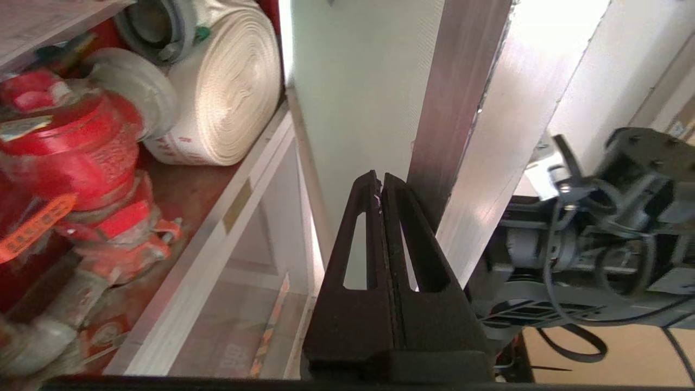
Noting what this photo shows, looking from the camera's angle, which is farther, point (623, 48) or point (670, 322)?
point (623, 48)

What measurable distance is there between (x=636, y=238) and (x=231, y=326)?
0.554 meters

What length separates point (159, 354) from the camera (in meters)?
0.402

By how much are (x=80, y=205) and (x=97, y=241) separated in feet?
0.207

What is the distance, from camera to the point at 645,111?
677mm

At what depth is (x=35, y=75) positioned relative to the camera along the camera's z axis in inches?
11.23

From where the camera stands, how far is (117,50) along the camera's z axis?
375 mm

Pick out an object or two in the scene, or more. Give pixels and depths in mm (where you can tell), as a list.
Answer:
- red valve (76, 163): 310 mm
- white rolled hose (222, 92): 517 mm
- door (467, 108)

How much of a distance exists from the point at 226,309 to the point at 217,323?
0.088 ft

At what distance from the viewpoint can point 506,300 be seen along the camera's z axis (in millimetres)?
320

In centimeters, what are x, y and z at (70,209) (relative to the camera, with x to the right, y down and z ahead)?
(-24.2, 0.9, 31.0)

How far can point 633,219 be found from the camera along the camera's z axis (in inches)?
9.75

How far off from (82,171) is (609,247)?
17.69 inches

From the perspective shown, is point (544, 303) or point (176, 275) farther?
point (176, 275)

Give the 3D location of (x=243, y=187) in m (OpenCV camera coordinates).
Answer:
(-0.162, -0.020, 0.555)

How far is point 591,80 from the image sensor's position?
65.6 cm

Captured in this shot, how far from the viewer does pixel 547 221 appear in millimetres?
276

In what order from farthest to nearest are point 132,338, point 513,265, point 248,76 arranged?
1. point 248,76
2. point 132,338
3. point 513,265
